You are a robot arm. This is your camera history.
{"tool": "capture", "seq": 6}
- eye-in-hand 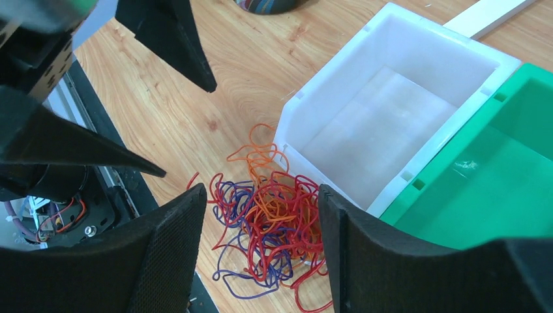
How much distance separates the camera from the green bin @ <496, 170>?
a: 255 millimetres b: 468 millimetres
a
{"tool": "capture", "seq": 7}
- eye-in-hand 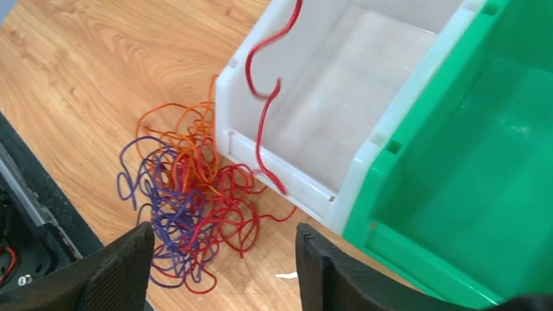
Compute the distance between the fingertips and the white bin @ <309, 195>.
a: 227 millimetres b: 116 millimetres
b
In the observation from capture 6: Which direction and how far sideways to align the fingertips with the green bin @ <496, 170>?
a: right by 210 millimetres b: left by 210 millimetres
a
